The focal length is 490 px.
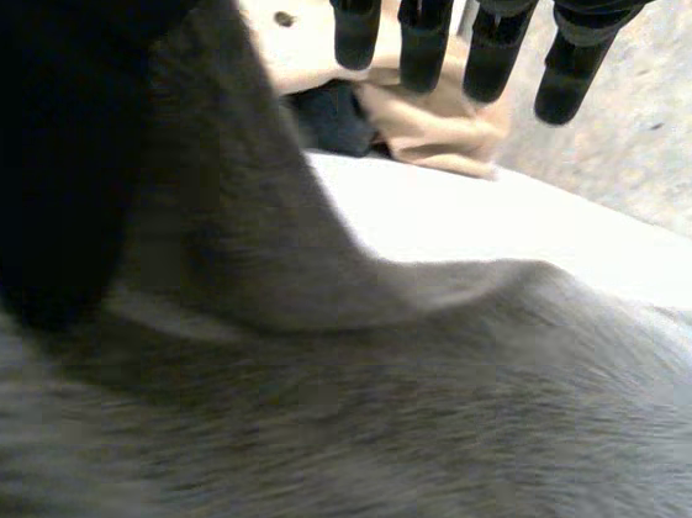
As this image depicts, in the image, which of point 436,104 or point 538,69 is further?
point 538,69

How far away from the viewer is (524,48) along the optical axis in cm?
68.6

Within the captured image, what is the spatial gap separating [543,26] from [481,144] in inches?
11.05

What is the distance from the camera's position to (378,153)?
1.532 feet

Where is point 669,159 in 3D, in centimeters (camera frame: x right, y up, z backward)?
(34.5, 10.6, -52.4)

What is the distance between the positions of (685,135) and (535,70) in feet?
0.739

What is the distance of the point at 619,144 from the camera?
0.570 m

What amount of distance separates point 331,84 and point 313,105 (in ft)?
0.073

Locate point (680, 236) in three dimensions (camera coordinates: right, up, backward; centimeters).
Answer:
(34.8, 2.4, -51.0)

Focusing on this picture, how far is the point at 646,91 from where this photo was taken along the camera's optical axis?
544mm

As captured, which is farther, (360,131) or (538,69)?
(538,69)

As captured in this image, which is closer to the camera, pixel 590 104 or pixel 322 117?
pixel 322 117

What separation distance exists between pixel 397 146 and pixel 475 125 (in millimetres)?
98

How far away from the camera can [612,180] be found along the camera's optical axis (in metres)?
0.576

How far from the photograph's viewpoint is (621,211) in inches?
22.27

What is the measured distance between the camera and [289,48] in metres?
0.397

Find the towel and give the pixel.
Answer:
[375, 439]

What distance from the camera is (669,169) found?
0.524 metres
